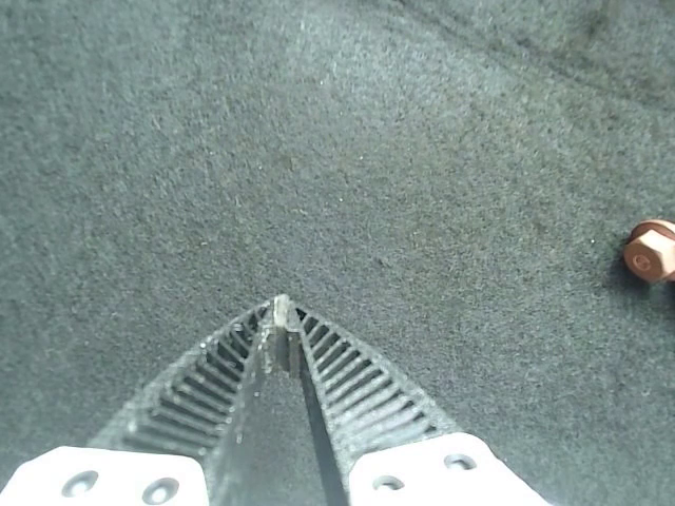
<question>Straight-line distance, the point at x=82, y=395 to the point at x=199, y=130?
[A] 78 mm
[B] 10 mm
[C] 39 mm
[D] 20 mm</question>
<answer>A</answer>
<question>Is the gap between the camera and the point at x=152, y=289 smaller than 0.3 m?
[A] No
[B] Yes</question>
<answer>B</answer>
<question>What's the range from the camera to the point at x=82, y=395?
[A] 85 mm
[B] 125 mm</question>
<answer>B</answer>
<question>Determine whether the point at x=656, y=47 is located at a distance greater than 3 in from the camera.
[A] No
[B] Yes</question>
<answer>B</answer>
